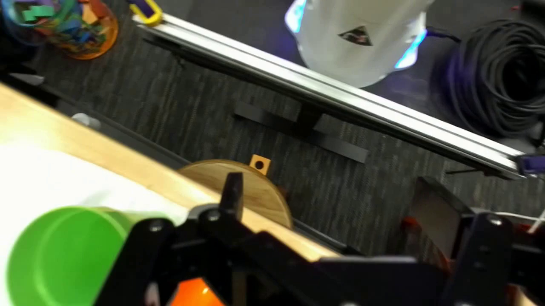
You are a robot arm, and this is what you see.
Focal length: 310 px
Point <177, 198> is 0.000 meters above the table.
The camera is 0.372 meters above the table.
